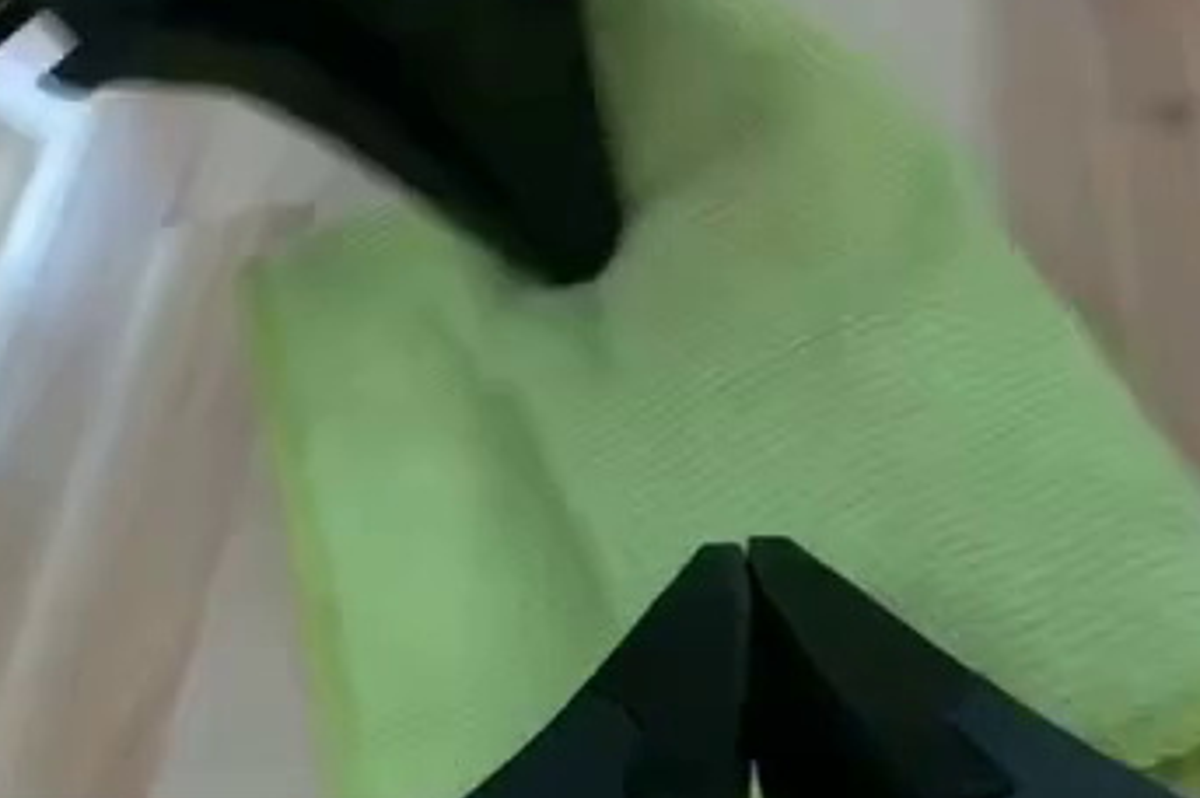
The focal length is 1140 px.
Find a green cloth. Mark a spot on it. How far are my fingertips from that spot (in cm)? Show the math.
Where the fingertips would meet: at (738, 592), depth ≈ 11.0 cm
Green cloth: at (820, 379), depth ≈ 15.2 cm
Ahead = object depth − fingertip depth = 15.2 − 11.0 = 4.2 cm
Right of the fingertips ≈ 1.5 cm
Down from the fingertips ≈ -2.1 cm
Distance = √(ahead² + right² + down²) = √(4.2² + 1.5² + (-2.1)²) = 4.9 cm
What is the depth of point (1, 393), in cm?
25.1
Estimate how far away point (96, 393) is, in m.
0.238
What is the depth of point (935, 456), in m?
0.141
